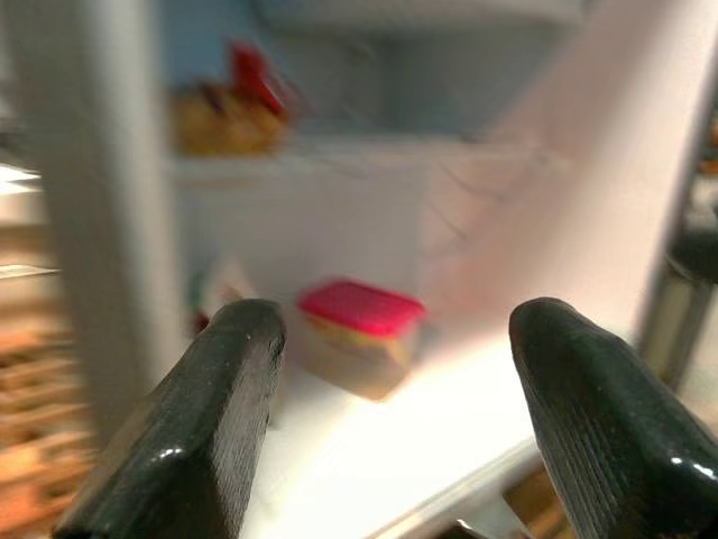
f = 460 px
Of the spot at 608,256 and the spot at 333,518, the more remote from the camera is the spot at 608,256.
Between the spot at 407,344 and the spot at 487,207, the one more in the foreground is the spot at 407,344.
For the spot at 247,356 versus the spot at 377,376, closer to the camera is the spot at 247,356.
Looking through the camera, the spot at 589,358 is about 2.8 inches away.
The actual distance between the spot at 377,376 and the spot at 333,518 is close to 4.1 inches.
